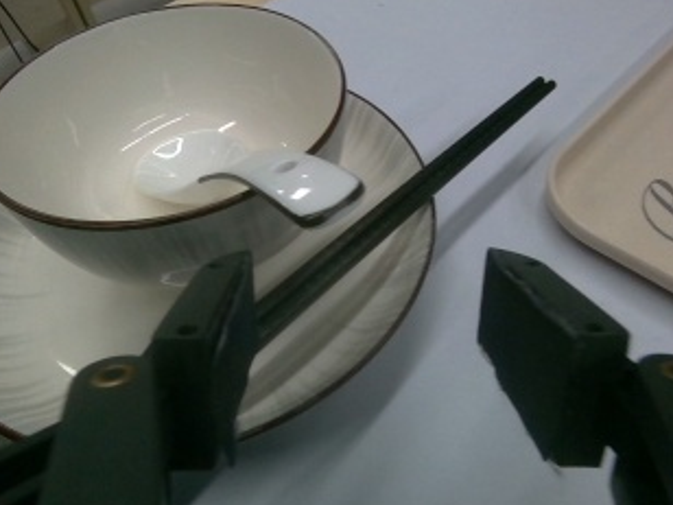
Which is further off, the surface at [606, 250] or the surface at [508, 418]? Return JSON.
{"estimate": "surface at [606, 250]"}
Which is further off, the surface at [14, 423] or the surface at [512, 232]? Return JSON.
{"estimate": "surface at [512, 232]"}
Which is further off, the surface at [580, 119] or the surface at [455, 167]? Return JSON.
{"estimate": "surface at [580, 119]"}
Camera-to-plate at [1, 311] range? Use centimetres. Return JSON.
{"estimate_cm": 17.2}
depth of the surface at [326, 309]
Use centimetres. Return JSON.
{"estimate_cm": 17.6}
